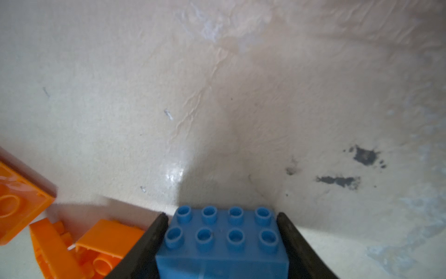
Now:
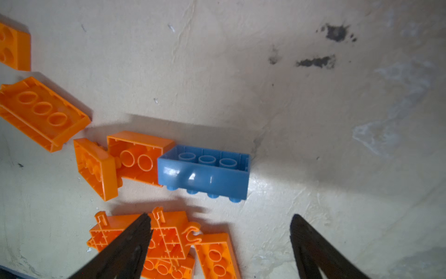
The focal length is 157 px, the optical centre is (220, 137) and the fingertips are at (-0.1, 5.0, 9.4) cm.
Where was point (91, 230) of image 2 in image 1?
out of view
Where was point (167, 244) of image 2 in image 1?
out of view
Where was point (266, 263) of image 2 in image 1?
out of view
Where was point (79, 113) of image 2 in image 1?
[38, 192]
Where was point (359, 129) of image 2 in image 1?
[373, 249]
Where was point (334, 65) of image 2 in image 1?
[358, 187]
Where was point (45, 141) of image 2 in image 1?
out of view
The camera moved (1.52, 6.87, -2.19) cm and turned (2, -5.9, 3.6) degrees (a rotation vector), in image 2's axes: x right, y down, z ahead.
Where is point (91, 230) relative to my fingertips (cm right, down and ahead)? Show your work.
In image 1: out of view, so can't triangulate
Depth by eye ≈ 15.2 cm
Right of the camera ≈ -12.5 cm
Down from the camera ≈ 8.4 cm
Offset = (right, down, depth) − fingertips = (-12.5, 8.4, 15.2) − (-0.1, 5.0, 9.4) = (-12.4, 3.4, 5.8) cm
Would closing now pinch that exact spot? no
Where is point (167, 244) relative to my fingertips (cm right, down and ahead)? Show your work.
In image 1: out of view, so can't triangulate
Depth by eye ≈ 13.8 cm
Right of the camera ≈ -4.7 cm
Down from the camera ≈ 8.8 cm
Offset = (right, down, depth) − fingertips = (-4.7, 8.8, 13.8) − (-0.1, 5.0, 9.4) = (-4.6, 3.8, 4.4) cm
Would closing now pinch that exact spot? no
